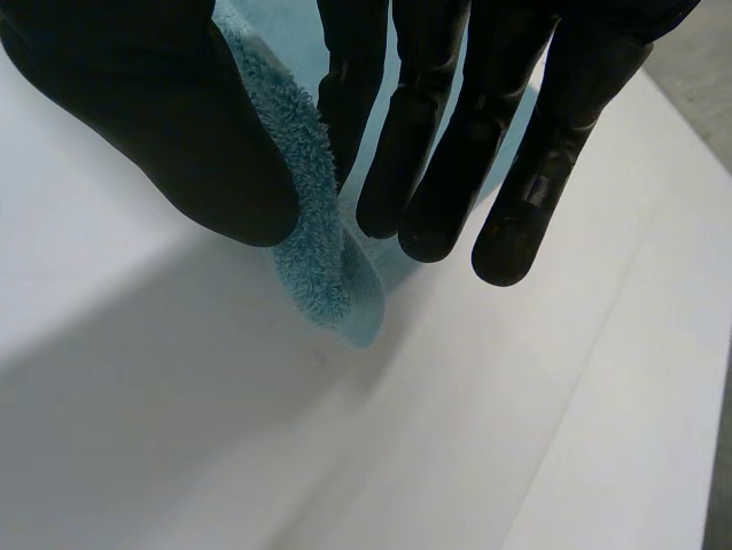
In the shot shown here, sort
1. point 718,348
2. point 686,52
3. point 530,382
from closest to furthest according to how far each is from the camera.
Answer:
point 530,382, point 718,348, point 686,52

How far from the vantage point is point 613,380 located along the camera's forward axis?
1.011ft

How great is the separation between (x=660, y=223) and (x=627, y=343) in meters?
0.174

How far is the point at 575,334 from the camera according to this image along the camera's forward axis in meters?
0.303

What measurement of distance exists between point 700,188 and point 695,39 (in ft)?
0.636

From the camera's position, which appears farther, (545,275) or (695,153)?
(695,153)

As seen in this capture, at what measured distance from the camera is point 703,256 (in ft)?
1.523

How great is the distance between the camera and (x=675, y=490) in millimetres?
303

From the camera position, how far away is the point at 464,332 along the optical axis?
0.254 m

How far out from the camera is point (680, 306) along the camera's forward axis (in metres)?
0.396

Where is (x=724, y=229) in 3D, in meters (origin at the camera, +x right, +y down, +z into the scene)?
(0.418, -0.054, 0.525)

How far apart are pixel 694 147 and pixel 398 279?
1.833 feet

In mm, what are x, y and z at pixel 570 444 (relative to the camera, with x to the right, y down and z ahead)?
(121, 101, 268)

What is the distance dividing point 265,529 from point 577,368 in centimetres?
21.5

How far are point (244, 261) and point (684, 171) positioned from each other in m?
0.548

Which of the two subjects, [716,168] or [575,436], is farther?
[716,168]

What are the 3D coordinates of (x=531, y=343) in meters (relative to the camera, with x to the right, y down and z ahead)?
(0.102, 0.042, 0.279)

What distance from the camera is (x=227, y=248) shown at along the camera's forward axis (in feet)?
0.675

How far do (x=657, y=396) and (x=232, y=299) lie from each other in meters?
0.310

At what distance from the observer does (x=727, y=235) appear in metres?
0.524

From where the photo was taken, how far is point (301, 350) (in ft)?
0.679

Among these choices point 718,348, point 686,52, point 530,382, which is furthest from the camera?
point 686,52
